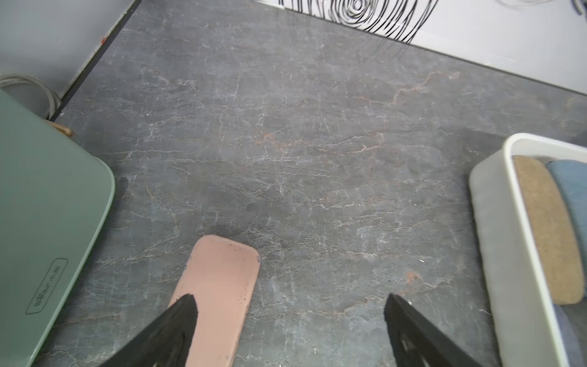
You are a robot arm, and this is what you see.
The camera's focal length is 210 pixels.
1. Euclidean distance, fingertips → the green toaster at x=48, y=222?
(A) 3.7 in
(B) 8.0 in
(B) 8.0 in
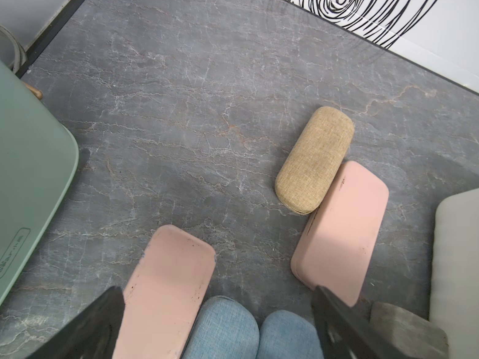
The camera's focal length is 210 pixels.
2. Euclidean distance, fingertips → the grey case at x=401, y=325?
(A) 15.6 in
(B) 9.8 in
(B) 9.8 in
